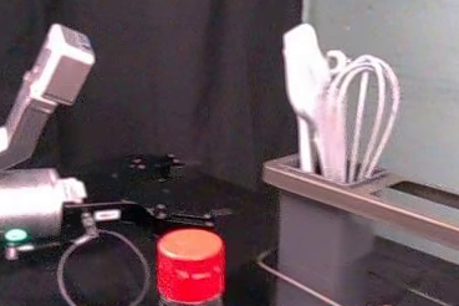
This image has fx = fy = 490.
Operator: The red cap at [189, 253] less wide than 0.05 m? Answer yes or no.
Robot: Yes
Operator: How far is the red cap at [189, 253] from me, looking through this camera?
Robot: Around 211 mm
